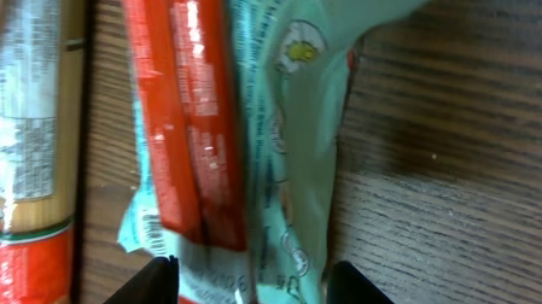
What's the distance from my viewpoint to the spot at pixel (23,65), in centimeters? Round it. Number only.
12
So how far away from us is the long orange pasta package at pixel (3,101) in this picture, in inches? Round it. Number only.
5
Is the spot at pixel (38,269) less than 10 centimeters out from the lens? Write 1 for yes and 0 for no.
0
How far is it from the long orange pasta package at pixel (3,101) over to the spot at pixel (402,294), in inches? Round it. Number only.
6
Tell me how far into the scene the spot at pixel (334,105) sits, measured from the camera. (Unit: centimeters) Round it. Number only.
11
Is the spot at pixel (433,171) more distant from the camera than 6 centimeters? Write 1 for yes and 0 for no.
1
